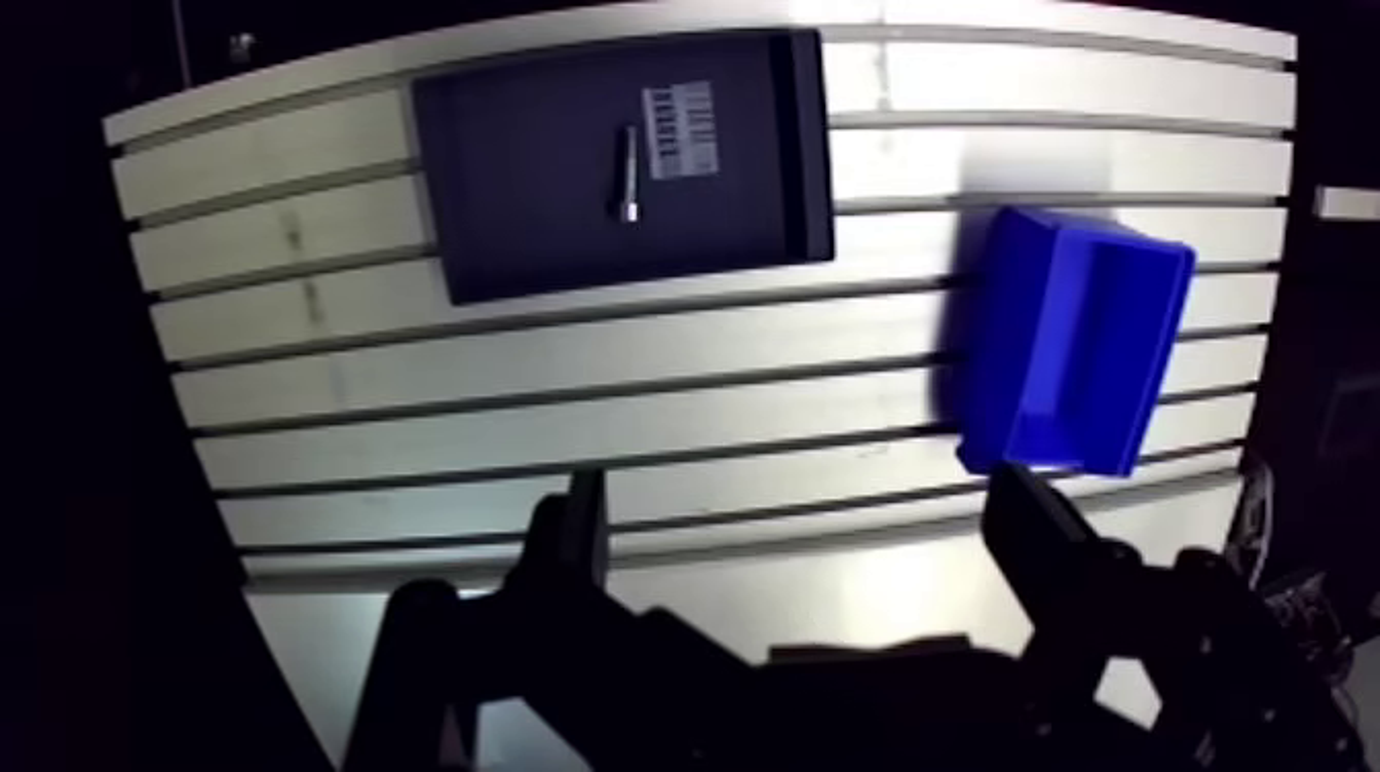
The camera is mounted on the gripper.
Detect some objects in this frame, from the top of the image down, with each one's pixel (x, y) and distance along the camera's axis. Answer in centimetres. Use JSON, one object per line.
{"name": "black tray", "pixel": [680, 155], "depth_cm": 40.9}
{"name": "metal socket tool", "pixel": [627, 208], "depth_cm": 40.8}
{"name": "blue plastic bin", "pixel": [1077, 319], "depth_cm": 46.2}

